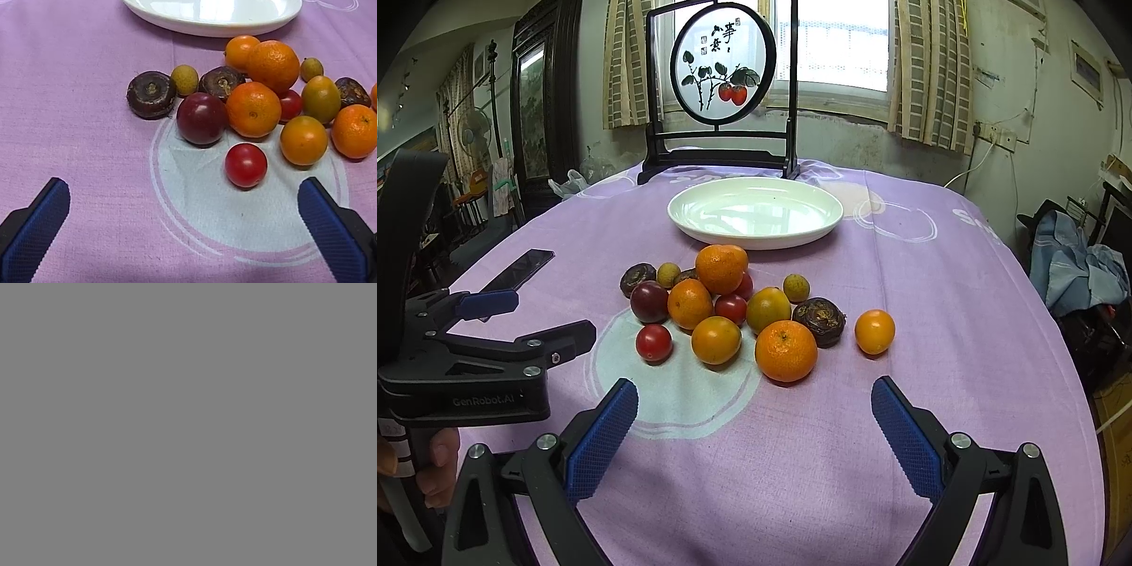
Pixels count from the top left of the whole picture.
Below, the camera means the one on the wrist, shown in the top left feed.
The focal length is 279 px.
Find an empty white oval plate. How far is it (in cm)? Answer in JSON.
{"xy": [210, 29], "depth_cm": 28.2}
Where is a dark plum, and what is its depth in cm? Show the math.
Pixel: (202, 118)
Edges: (188, 142), (214, 96)
Span in the image = √((214 - 188)² + (142 - 96)²) = 53 px
Physical span ≈ 3.9 cm
Distance from the camera = focal length × physical span / span in the image = 279 × 3.9 / 53 = 20.5 cm
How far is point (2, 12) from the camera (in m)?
0.362
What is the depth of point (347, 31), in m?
0.349
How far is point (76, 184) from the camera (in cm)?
18.7
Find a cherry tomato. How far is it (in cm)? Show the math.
Pixel: (245, 165)
Edges: (245, 143), (245, 189)
Span in the image = 189 - 143 = 46 px
Physical span ≈ 3.2 cm
Distance from the camera = focal length × physical span / span in the image = 279 × 3.2 / 46 = 19.4 cm
